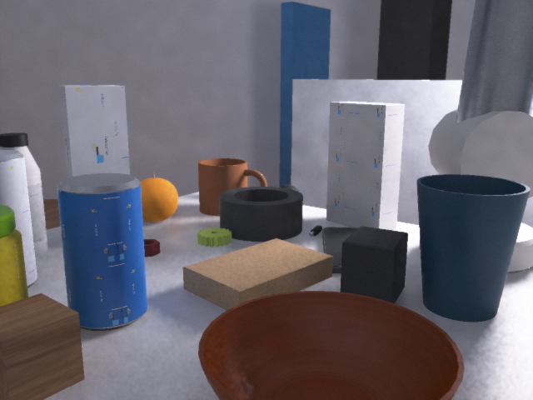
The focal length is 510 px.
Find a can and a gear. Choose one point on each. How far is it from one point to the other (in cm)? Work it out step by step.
Can: at (103, 249), depth ~ 40.4 cm
Gear: at (214, 237), depth ~ 63.3 cm
Offset across the image ~ 6.5 cm
Depth offset = 63.3 - 40.4 = 22.9 cm
Total distance = sqrt(offset across the image**2 + depth offset**2) = sqrt(6.5**2 + 22.9**2) = 23.8 cm
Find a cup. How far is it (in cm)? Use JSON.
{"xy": [467, 242], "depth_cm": 41.8}
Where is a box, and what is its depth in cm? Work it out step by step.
Location: (364, 163)
Edges: (328, 163), (400, 167)
Size in pixels = sqrt((400 - 328)**2 + (167 - 163)**2) = 72 px
Real size ~ 10.1 cm
Depth = focal length * real size / size in pixels = 510 * 10.1 / 72 = 71.5 cm
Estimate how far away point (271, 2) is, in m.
3.075
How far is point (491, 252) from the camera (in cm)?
41.9
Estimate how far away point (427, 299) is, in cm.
46.3
